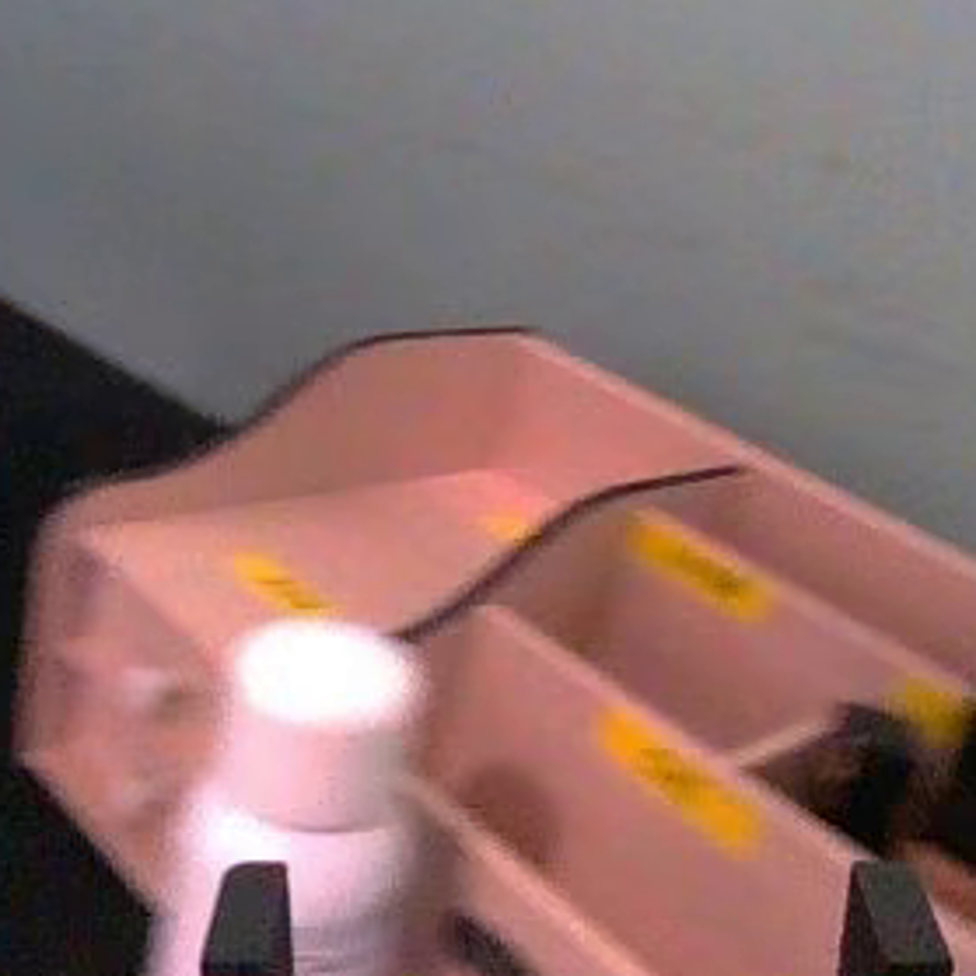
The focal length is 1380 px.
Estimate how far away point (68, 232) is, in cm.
79.2
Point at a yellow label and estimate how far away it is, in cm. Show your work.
Pixel: (634, 746)
Edge pixels: (598, 721), (757, 841)
Size in the image = sqrt((757 - 598)**2 + (841 - 721)**2) = 199 px
True size ~ 5.0 cm
Distance = focal length * true size / size in the image = 1380 * 5.0 / 199 = 34.7 cm
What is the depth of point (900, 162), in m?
0.482
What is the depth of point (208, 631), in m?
0.372
